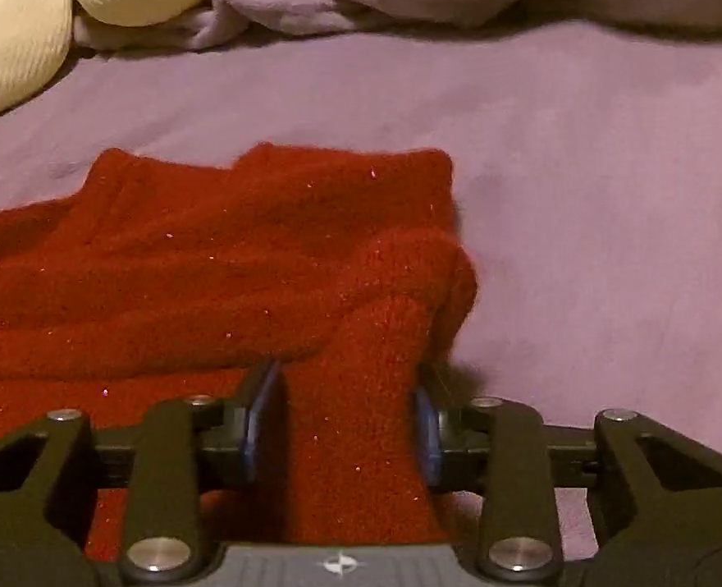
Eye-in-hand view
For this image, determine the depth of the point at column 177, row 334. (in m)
About 0.170 metres
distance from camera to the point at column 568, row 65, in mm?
About 311 millimetres
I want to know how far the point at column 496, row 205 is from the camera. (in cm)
About 25.1 centimetres
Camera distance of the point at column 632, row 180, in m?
About 0.247 metres
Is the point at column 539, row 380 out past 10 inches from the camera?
No
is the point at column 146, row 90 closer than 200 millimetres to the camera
No
